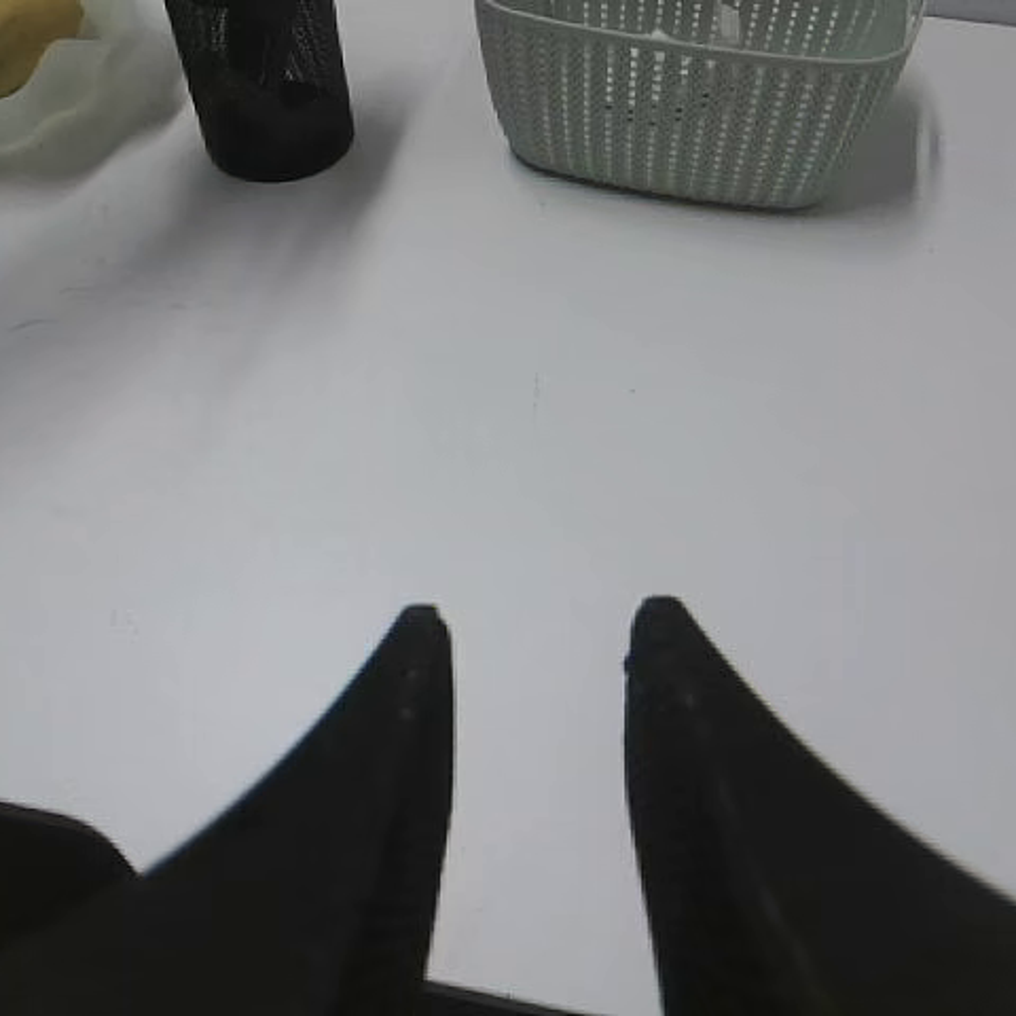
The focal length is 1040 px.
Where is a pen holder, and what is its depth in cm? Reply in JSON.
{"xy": [265, 85], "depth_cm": 47.8}
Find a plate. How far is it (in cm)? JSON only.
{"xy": [1, 106], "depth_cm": 49.7}
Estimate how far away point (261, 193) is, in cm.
50.4
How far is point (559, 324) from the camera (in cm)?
45.4
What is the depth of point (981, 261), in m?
0.482
